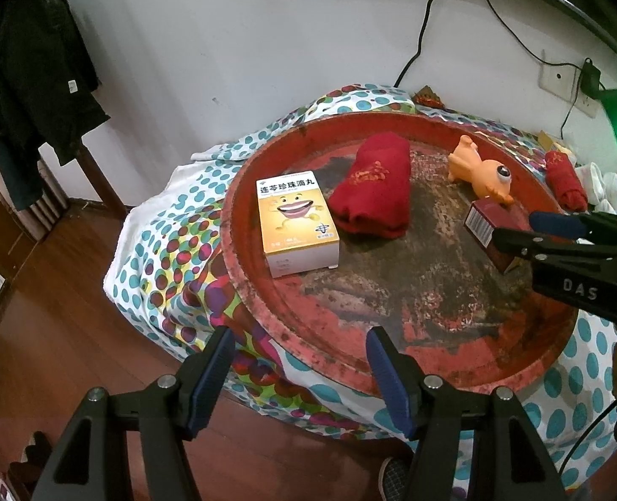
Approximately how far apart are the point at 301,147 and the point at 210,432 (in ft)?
2.71

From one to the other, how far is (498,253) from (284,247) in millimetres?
169

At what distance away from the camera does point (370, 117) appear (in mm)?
288

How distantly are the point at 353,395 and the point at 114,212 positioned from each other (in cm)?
102.2

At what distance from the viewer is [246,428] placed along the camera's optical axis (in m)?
0.64

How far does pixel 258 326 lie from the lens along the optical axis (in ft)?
0.55

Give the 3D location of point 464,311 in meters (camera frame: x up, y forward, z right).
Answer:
(-0.042, 0.156, 0.110)

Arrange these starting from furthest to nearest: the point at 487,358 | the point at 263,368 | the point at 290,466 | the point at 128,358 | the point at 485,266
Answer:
the point at 128,358 > the point at 290,466 > the point at 263,368 > the point at 485,266 > the point at 487,358

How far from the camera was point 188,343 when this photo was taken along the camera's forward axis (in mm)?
315

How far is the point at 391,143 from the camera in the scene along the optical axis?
0.20 metres

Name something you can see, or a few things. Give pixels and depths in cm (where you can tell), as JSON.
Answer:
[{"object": "worn round red tray", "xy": [236, 205], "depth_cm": 19.7}, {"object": "maroon MARUBI box", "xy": [484, 222], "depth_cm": 17.8}, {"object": "wooden floor", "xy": [50, 306]}, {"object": "yellow medicine box", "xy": [298, 226], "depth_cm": 17.9}, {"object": "orange rubber toy", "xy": [482, 171], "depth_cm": 20.0}, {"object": "rolled red towel", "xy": [372, 188], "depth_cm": 17.6}]

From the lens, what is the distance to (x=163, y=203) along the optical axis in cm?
49.4

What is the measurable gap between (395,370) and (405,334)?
0.08 meters

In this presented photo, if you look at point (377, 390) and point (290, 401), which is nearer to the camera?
point (377, 390)

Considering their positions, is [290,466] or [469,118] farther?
[290,466]

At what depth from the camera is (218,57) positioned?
0.46 metres

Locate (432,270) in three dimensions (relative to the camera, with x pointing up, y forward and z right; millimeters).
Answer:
(-14, 181, 94)

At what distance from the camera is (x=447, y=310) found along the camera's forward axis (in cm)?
15.9
